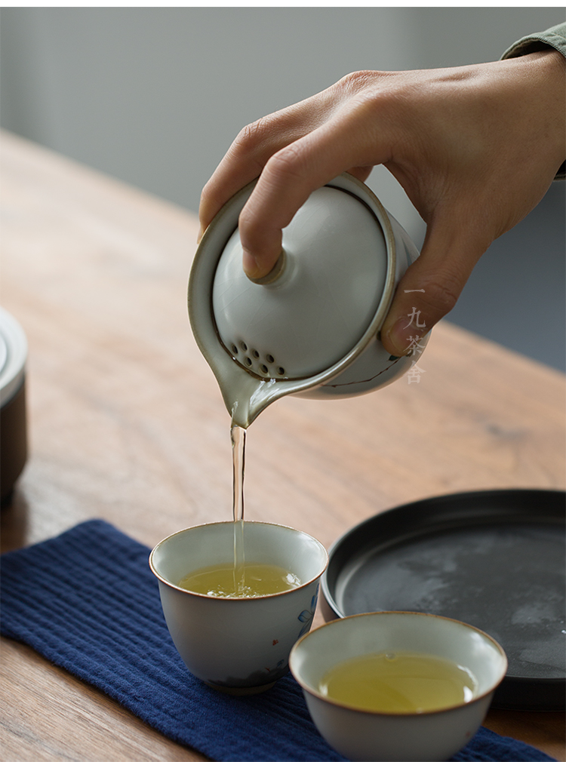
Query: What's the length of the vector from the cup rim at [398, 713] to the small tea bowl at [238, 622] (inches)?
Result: about 3.3 in
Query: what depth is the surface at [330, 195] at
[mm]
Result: about 496 mm
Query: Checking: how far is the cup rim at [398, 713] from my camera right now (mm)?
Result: about 423 mm
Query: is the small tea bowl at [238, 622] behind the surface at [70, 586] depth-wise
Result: no
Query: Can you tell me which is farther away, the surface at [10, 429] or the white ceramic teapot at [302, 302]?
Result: the surface at [10, 429]
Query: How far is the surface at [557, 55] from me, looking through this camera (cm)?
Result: about 54.1 cm
